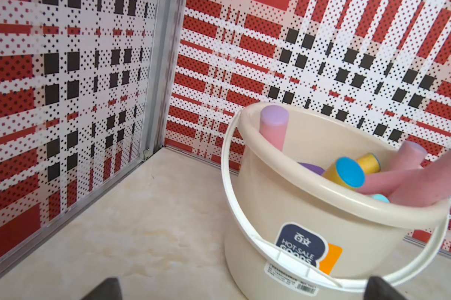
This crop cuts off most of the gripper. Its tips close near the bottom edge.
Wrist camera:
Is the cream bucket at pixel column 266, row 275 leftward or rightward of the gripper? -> Right
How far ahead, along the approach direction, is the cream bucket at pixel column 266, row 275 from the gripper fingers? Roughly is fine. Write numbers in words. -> One hundred four millimetres
